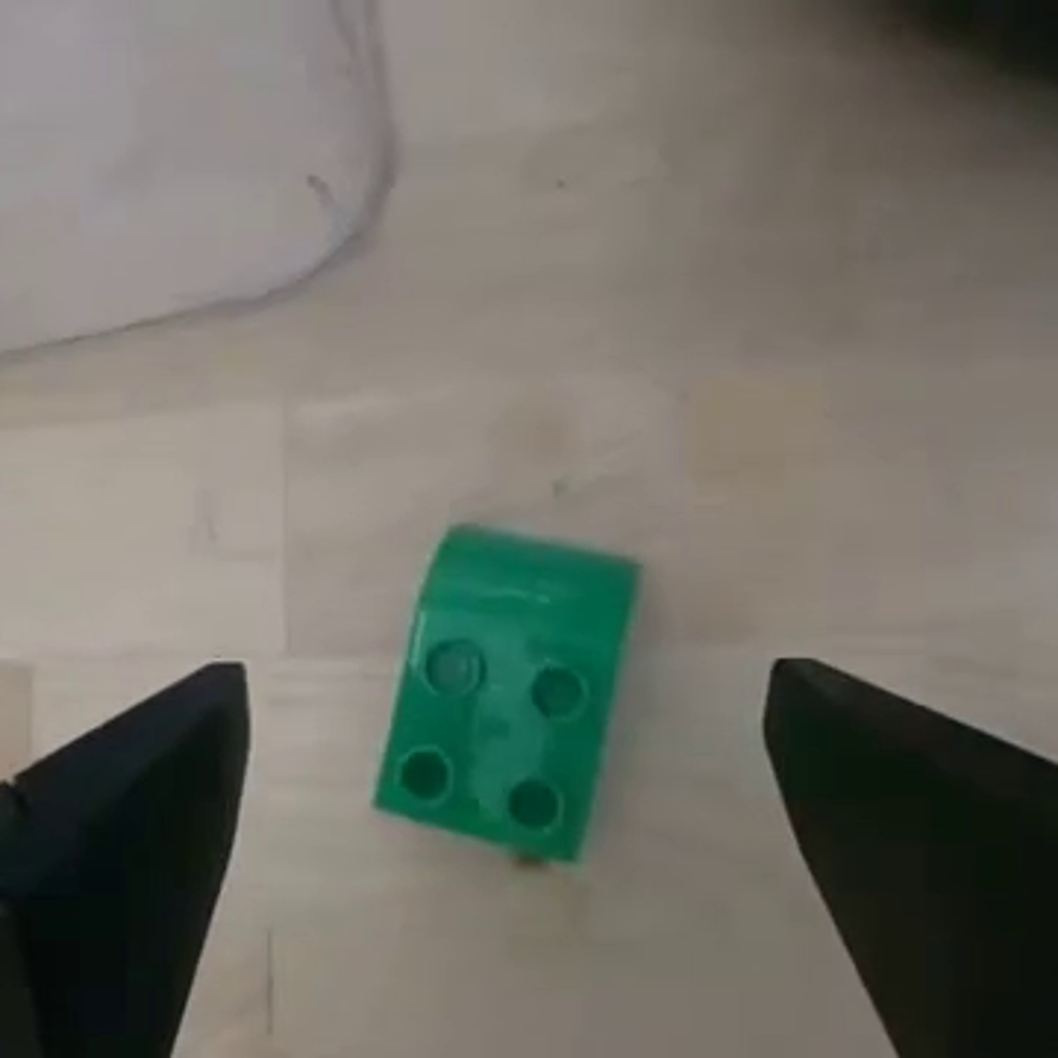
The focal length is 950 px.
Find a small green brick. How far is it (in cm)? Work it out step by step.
Position in the image: (504, 692)
Edges: (476, 836), (540, 543)
Span in pixels = sqrt((540 - 476)^2 + (836 - 543)^2) = 300 px
True span: about 4.8 cm
Depth = focal length * true span / span in pixels = 950 * 4.8 / 300 = 15.2 cm
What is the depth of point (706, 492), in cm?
16.5
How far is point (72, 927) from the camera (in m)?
0.06
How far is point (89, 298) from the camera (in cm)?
19.4
